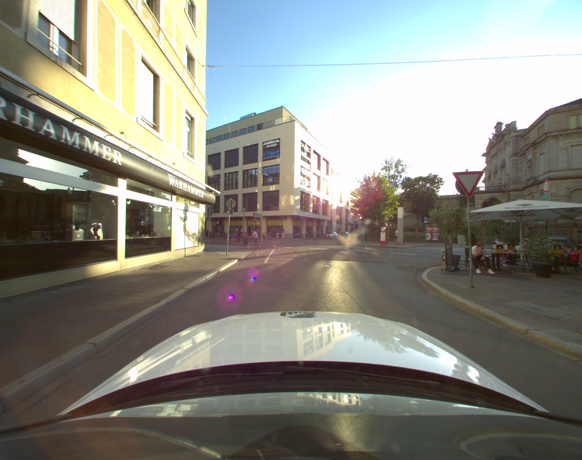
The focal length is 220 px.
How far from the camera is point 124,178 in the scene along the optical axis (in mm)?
6846

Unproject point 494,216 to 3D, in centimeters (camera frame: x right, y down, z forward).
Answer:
(1056, -65, 1155)

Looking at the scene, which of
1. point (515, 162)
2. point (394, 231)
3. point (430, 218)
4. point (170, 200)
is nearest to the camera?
point (170, 200)

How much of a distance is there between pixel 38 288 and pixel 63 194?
28.0 feet

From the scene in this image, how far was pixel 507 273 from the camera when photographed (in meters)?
7.96

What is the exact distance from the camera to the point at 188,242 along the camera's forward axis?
11.6 metres

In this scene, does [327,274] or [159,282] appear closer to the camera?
[159,282]

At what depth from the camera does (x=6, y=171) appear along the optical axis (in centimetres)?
404

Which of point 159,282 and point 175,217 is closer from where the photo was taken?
point 159,282

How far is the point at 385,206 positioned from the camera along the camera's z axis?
101 ft

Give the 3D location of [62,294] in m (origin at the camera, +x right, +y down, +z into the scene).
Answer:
(-4.97, 1.38, 4.66)

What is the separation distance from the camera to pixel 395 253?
1430cm

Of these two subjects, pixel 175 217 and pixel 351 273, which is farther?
pixel 175 217

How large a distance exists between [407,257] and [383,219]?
19260 millimetres

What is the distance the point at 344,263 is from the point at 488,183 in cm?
5096

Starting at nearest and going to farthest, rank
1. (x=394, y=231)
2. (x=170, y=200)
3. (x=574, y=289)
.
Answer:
(x=574, y=289) → (x=170, y=200) → (x=394, y=231)

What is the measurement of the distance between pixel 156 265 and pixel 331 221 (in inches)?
1927

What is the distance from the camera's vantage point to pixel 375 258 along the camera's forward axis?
1197 centimetres

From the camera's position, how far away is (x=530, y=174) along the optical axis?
3081cm

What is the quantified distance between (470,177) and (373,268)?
4.66 metres

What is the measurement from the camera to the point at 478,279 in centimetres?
703

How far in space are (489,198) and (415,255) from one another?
36943 millimetres

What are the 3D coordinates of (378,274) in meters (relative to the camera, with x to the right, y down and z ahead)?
(3.01, 1.63, 7.86)
